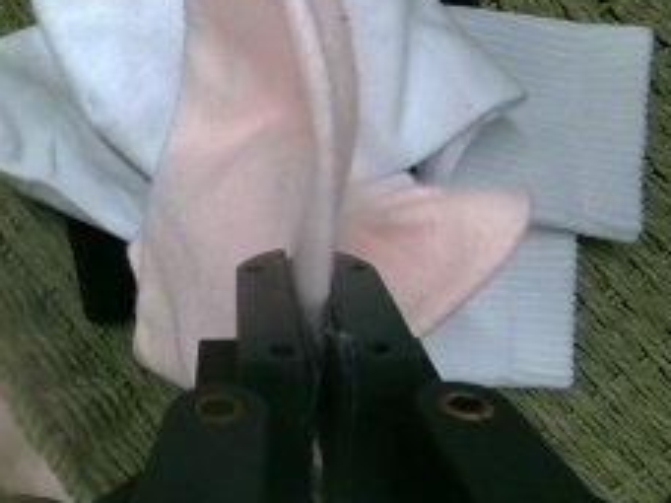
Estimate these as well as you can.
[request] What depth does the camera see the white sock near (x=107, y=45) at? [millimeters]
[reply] That's 180 mm.
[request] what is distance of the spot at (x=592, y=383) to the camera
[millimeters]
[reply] Maybe 226 mm.
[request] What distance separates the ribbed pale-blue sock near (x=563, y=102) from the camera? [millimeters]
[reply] Around 214 mm.
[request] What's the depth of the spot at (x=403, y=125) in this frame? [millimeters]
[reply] Depth: 187 mm.
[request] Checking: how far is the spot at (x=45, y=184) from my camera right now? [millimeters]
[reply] The depth is 191 mm.
